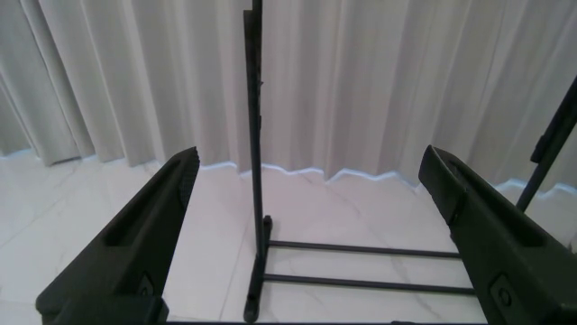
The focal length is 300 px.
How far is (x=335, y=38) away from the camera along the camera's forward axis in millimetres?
1125

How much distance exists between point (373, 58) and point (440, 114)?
370 millimetres

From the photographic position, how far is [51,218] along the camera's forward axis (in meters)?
1.10

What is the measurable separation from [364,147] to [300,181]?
34.0 centimetres

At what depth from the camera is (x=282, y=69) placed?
3.979ft

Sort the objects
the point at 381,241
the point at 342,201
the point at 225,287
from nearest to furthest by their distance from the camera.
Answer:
1. the point at 225,287
2. the point at 381,241
3. the point at 342,201

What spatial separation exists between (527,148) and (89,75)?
6.386 ft

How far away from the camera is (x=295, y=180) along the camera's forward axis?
1.39 meters

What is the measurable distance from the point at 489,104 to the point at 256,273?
3.683ft

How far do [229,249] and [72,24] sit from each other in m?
1.06

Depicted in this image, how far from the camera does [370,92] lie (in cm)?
123.4

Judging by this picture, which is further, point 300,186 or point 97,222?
point 300,186

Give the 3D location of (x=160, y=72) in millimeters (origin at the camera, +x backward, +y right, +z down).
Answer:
(-1241, -538, -391)

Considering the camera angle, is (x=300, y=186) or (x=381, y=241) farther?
(x=300, y=186)

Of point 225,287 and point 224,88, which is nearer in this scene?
point 225,287

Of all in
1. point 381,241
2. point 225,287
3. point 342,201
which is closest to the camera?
point 225,287

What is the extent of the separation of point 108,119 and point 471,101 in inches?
62.38

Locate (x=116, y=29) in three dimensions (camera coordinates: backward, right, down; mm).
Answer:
(-1149, -672, -536)

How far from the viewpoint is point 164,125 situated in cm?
135.3

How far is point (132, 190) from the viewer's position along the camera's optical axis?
126.3cm

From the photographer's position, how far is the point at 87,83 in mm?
1254

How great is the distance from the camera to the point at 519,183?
1.39 meters

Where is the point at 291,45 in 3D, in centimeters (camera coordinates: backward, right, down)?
(-115.7, 2.0, -47.1)
